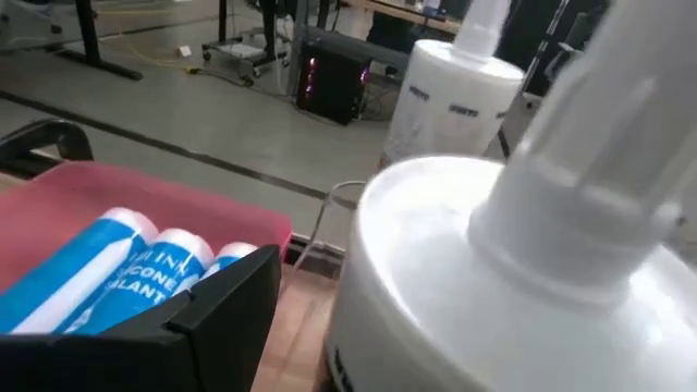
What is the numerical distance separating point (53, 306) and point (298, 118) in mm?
2513

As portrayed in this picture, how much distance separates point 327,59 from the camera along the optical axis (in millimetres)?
2509

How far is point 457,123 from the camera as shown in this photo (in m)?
0.15

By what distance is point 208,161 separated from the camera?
75.17 inches

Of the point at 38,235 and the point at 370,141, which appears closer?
the point at 38,235

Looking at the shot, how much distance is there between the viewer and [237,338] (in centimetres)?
7.5

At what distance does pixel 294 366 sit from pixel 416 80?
0.21 metres

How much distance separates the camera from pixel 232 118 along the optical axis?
238.8 cm

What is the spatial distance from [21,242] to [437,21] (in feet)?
8.61

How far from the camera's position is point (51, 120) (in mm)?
363

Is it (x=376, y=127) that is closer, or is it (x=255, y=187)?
(x=255, y=187)

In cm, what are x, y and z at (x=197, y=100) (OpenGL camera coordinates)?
(-111.1, 67.8, -248.3)

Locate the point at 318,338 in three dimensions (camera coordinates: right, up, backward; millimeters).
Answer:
(-29, -112, -279)

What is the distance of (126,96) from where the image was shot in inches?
90.71

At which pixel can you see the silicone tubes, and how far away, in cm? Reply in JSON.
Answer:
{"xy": [121, 273], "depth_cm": 23.4}

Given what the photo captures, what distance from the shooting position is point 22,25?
275.2cm

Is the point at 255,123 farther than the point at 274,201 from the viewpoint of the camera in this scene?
Yes

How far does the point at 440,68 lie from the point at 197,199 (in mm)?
225
